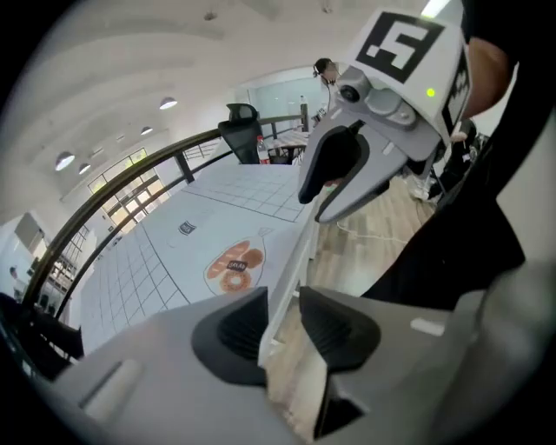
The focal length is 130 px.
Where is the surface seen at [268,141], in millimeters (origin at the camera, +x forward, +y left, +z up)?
(1438, 151, 987)

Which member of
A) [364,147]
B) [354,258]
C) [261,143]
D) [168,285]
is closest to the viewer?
[364,147]

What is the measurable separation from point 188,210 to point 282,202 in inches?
15.56

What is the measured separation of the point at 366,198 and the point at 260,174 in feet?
1.99

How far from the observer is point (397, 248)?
1.01m

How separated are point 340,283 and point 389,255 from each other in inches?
22.77

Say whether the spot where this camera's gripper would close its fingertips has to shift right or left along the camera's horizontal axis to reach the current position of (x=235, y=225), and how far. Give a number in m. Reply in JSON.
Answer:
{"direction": "left", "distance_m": 0.141}

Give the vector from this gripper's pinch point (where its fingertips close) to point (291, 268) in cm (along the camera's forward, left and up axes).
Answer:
(17.5, -1.5, -4.9)

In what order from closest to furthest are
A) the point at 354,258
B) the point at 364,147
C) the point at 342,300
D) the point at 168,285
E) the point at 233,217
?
the point at 342,300 → the point at 364,147 → the point at 168,285 → the point at 233,217 → the point at 354,258

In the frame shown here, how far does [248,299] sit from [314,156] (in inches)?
5.71

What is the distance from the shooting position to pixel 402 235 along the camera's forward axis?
3.625ft

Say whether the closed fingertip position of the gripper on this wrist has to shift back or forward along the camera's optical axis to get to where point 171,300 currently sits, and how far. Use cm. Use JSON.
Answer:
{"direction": "forward", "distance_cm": 10.6}

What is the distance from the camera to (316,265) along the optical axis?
1.03m

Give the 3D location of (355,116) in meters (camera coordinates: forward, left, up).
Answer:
(0.091, -0.068, 0.098)

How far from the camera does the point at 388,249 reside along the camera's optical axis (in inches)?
40.12

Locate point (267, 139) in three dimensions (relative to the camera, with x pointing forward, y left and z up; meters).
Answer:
(1.497, 0.180, 1.055)

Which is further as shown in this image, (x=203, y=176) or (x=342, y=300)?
(x=203, y=176)

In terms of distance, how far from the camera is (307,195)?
15.0 centimetres

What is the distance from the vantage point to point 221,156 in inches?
40.46

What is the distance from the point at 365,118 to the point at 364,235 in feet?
4.40

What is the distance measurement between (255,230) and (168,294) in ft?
0.89

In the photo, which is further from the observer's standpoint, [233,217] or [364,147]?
[233,217]

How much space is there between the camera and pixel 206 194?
55.8cm

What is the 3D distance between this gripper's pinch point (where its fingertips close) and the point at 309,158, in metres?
0.13

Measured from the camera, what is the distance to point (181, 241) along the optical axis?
349mm

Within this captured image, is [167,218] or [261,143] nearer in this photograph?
[167,218]

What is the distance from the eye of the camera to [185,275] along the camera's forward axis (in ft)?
0.86
